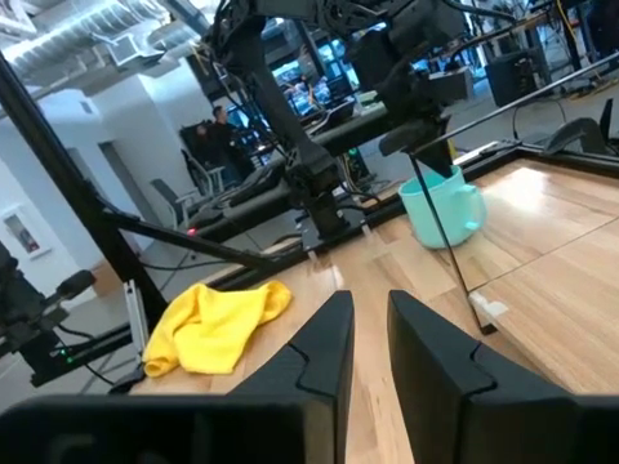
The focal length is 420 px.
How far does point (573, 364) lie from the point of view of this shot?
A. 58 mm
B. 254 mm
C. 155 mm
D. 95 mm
B
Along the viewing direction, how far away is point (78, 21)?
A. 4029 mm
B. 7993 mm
A
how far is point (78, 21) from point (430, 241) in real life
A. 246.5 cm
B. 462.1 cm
B
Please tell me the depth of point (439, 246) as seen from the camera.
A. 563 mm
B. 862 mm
A
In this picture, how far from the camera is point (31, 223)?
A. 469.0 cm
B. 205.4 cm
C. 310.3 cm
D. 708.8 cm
A
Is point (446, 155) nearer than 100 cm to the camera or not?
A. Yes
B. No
A
